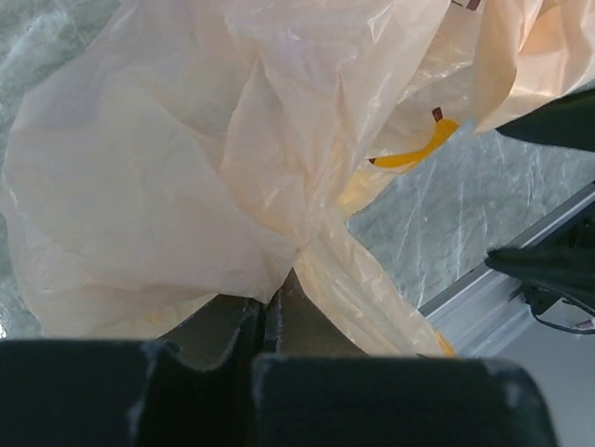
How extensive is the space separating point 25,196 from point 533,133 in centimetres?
25.2

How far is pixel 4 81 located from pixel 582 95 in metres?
0.278

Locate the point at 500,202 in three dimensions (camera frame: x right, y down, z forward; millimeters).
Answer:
(202, -21, 466)

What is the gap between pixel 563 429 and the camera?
1.872ft

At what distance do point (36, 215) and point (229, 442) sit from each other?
0.238 m

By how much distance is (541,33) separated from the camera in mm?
142

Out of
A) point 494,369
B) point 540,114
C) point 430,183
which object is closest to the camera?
point 494,369

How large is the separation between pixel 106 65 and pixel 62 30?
33 millimetres

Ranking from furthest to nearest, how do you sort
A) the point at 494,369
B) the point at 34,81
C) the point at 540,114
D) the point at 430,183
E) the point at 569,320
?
the point at 569,320
the point at 430,183
the point at 34,81
the point at 540,114
the point at 494,369

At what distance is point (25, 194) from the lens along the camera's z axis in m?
0.255

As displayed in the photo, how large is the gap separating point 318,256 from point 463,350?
371 millimetres

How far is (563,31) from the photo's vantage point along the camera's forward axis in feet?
0.462

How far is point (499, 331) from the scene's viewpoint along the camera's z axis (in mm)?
488

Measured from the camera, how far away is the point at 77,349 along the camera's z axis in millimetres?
34

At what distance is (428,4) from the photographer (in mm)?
135

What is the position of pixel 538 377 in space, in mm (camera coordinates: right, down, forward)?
(270, 173, 532)

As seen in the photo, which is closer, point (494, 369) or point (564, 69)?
point (494, 369)

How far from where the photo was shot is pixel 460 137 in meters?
0.427

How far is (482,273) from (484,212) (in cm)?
6.1

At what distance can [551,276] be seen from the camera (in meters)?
0.150

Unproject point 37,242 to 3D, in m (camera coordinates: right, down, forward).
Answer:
(-0.141, 0.010, 0.252)

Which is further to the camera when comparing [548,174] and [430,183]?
[548,174]

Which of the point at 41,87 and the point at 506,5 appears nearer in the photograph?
the point at 506,5
